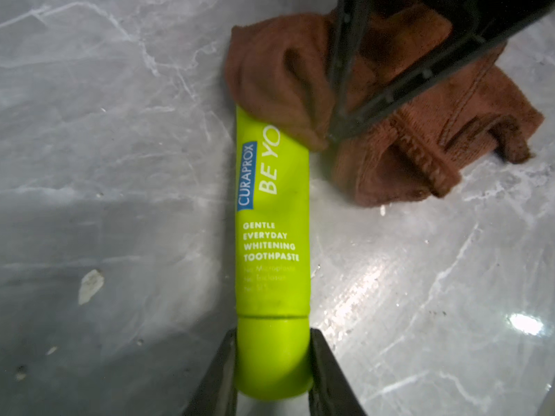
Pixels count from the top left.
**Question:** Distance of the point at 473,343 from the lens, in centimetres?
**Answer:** 12.2

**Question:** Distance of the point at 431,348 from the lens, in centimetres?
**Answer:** 11.8

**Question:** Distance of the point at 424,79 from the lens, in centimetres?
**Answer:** 8.5

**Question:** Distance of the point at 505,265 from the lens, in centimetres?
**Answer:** 13.5

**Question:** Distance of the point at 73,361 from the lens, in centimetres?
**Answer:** 9.5

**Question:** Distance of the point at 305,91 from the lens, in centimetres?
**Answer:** 10.3

